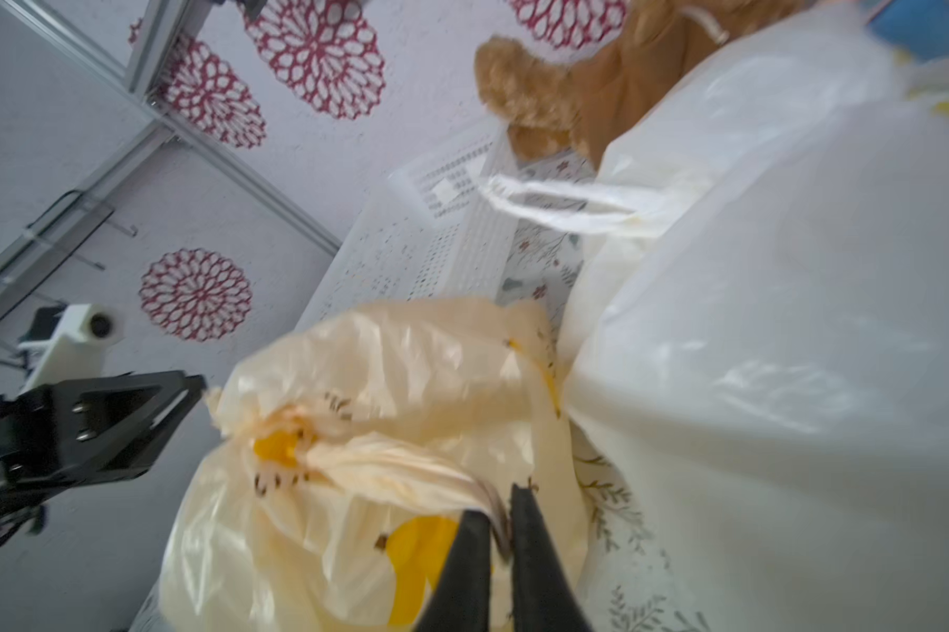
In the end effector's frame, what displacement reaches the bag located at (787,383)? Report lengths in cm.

right 7.3, up 3.2, forward 1.1

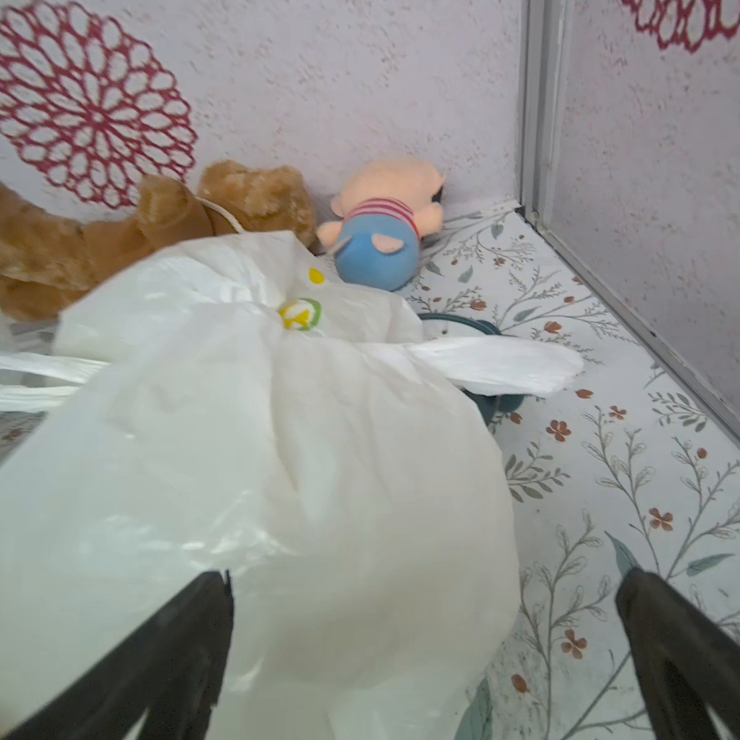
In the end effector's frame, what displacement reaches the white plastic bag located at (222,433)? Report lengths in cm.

left 6.7, up 1.0, forward 4.6

